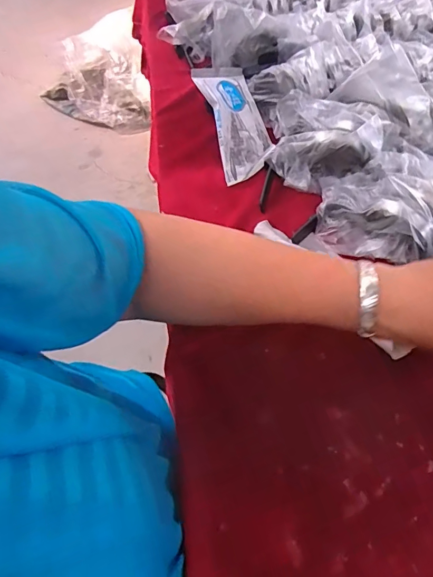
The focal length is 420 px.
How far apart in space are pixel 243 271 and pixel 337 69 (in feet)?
1.263

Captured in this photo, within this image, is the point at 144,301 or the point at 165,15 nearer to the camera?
the point at 144,301

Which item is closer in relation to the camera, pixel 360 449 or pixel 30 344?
pixel 30 344

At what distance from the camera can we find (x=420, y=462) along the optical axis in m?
0.350

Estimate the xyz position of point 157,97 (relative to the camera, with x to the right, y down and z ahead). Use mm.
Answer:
(-87, -287, 588)

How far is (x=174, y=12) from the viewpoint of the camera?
0.598 m

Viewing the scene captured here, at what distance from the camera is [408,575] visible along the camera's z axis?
0.319 meters

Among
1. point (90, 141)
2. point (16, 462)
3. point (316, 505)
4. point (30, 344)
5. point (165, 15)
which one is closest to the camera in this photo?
point (16, 462)

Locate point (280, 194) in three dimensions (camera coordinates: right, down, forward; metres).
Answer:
(0.075, -0.112, 0.474)

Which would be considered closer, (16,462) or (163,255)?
(16,462)

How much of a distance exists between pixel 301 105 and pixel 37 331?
0.396 metres

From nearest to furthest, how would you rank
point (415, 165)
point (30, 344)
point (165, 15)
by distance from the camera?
point (30, 344) → point (415, 165) → point (165, 15)

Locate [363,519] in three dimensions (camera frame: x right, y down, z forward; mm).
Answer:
(107, 160, 331)

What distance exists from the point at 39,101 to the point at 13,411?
5.998 ft

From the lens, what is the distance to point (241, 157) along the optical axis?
50.5cm

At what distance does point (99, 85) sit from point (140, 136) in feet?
1.089

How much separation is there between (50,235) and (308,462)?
0.840ft

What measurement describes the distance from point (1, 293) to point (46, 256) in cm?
3.8

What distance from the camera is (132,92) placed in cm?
158.1

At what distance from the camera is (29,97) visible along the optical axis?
1.720 metres

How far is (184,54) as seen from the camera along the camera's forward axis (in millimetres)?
624

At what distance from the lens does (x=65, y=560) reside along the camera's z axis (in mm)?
215

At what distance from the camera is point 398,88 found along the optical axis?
0.475 meters
